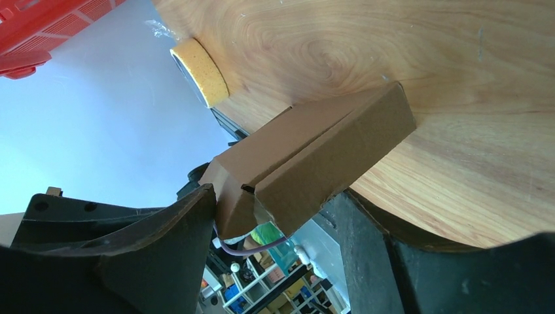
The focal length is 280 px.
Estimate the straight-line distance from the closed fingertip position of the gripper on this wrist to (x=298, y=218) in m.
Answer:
0.034

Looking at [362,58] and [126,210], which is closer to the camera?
[362,58]

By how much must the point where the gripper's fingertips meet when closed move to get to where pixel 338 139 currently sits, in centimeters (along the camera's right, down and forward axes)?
(3.3, -2.5, -2.7)

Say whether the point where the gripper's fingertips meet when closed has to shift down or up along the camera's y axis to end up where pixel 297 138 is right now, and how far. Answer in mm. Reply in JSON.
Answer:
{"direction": "up", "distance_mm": 26}

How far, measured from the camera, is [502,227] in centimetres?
12.5

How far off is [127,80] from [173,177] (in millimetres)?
274

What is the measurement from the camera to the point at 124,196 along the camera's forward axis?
0.726 m

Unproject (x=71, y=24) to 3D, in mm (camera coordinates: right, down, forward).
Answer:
(-300, -193, 409)

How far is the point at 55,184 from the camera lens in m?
0.646

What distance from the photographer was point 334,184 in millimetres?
125

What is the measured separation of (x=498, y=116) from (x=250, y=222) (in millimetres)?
101

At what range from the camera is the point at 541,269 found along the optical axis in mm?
34

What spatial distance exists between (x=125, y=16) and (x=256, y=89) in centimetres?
45.6

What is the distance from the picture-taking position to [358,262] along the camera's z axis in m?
0.097

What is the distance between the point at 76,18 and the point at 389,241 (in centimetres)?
49.9

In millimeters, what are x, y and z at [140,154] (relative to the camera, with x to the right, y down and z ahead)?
(-339, -2, 708)

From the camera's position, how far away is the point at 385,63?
0.127 m

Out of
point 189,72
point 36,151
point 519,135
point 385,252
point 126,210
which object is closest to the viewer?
point 385,252

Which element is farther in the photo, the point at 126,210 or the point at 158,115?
the point at 158,115

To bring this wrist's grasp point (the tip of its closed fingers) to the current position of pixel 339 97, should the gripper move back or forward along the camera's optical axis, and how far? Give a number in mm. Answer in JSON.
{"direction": "forward", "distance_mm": 22}

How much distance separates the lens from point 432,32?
98mm

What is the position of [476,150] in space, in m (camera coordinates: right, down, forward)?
(0.081, -0.002, 0.112)

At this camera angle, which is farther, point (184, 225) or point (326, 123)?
point (326, 123)

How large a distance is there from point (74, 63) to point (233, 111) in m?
0.367

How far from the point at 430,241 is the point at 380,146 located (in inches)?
2.60

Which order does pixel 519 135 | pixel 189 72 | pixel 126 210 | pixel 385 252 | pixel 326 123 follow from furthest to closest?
pixel 189 72, pixel 126 210, pixel 326 123, pixel 519 135, pixel 385 252

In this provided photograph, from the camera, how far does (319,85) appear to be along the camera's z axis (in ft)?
0.621
